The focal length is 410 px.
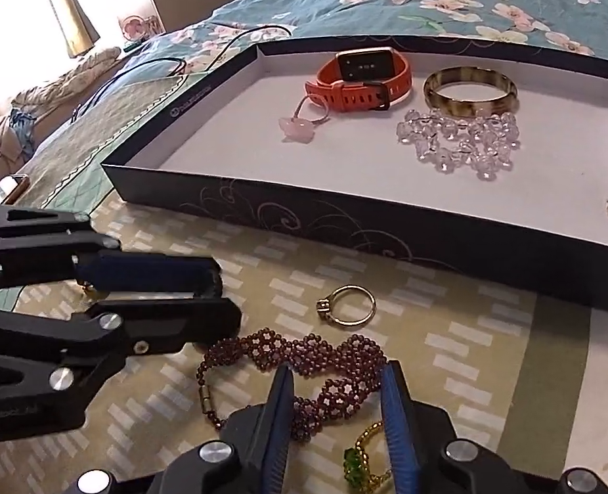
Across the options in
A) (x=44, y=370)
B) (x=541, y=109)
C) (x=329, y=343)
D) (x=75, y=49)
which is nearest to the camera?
(x=44, y=370)

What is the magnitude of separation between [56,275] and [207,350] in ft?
0.237

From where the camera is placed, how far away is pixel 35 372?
89mm

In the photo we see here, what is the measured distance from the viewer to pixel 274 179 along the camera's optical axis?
225 mm

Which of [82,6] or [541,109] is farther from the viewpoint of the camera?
[82,6]

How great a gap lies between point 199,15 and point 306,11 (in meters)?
1.865

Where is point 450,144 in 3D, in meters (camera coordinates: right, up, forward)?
(0.080, 0.058, 0.207)

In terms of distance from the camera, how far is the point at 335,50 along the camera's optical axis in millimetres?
303

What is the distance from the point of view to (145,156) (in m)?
0.267

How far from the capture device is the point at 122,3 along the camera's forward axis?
6.894 ft

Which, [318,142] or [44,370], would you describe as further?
[318,142]

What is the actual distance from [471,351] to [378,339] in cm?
3.4

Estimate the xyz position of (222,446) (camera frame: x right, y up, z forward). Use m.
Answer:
(-0.018, -0.041, 0.076)

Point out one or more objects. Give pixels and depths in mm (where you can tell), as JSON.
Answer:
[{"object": "garnet bead bracelet", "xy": [304, 368]}, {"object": "small green-and-gold bead ring", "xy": [364, 457]}, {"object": "dark box lid tray", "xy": [396, 224], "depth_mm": 146}, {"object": "gold ring", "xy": [347, 306]}, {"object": "orange watch", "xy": [364, 80]}, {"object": "tortoiseshell bangle", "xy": [469, 89]}]

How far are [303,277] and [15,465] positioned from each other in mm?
169

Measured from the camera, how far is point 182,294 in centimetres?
17.1

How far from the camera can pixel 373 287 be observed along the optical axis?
0.514ft

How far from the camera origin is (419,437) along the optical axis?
3.14 inches
